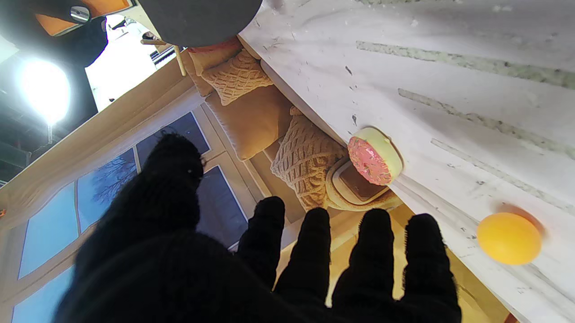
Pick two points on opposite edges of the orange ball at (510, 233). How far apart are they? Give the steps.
Actual span ≈ 3.9 cm
Edge pixels: (497, 261), (520, 215)
Span in the image = √((520 − 497)² + (261 − 215)²) = 51 px
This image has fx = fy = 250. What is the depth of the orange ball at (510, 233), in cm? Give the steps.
Depth = focal length × actual span ÷ span in the image = 250 × 3.9 ÷ 51 = 19.1 cm
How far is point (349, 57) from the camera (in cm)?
25.7
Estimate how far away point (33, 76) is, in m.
2.976
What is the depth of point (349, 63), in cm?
26.7
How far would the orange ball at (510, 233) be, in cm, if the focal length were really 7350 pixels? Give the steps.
Depth = focal length × actual span ÷ span in the image = 7350 × 3.9 ÷ 51 = 562.1 cm
